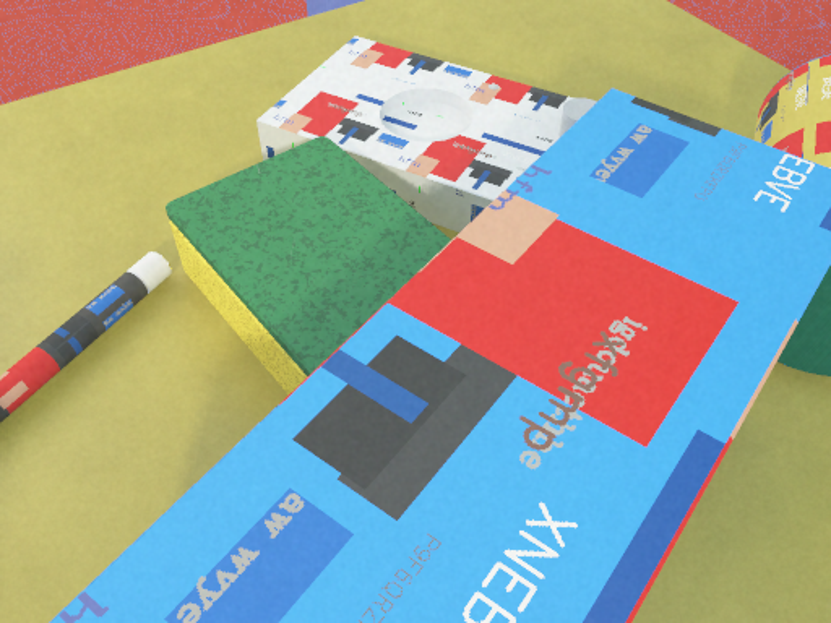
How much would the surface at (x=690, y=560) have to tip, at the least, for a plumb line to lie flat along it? ~90°.
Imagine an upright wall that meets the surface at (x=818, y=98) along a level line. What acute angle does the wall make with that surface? ~56°.
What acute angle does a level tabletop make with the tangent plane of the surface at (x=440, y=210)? ~90°.
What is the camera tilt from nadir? ~42°.
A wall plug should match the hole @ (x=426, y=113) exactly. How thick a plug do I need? ~4.2 centimeters.
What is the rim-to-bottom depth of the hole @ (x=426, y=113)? ~0.7 centimeters.
